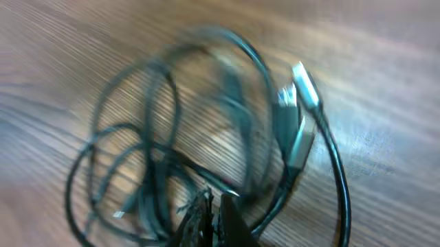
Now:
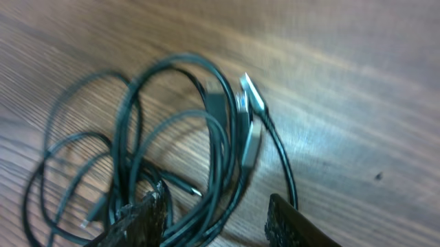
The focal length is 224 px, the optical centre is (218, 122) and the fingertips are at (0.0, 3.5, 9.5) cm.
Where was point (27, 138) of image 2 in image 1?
[68, 126]
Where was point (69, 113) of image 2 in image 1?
[109, 104]
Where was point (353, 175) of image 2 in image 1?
[425, 186]
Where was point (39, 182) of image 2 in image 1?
[81, 171]
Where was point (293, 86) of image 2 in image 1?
[349, 78]
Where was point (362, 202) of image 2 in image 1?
[437, 220]
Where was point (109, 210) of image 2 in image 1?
[139, 204]
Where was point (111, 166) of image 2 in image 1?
[141, 158]
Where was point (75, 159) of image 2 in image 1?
[112, 149]
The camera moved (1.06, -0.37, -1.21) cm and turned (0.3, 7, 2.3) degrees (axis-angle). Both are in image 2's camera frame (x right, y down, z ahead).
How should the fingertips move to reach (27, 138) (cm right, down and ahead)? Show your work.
In image 1: (68, 126)
Lens distortion: small
With the camera's turn undone = (68, 126) rotated by (-0.3, -7, -2.3) degrees = (25, 135)
Parallax in y = 135 − 138 = -3 px, too small to triangulate
Depth by eye ≈ 22.0 cm
Right of the camera ≈ -19.0 cm
Down from the camera ≈ 1.6 cm
From the fingertips = (right, down, depth) − fingertips = (-19.0, 1.6, 22.0) − (0.0, 3.5, 9.5) = (-19.0, -1.9, 12.5) cm
Between the fingers? no
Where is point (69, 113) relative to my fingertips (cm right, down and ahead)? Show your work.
In image 1: (109, 104)
Lens distortion: small
With the camera's turn undone = (109, 104) rotated by (-0.3, -7, -2.3) degrees = (72, 109)
Parallax in y = 109 − 113 = -4 px, too small to triangulate
Depth by eye ≈ 21.3 cm
Right of the camera = (x − centre x) × depth / focal length = (69 − 218) × 21.3 / 224 = -14.2 cm
Down from the camera = (y − centre y) × depth / focal length = (113 − 122) × 21.3 / 224 = -0.9 cm
From the fingertips = (right, down, depth) − fingertips = (-14.2, -0.9, 21.3) − (0.0, 3.5, 9.5) = (-14.2, -4.4, 11.8) cm
Between the fingers? no
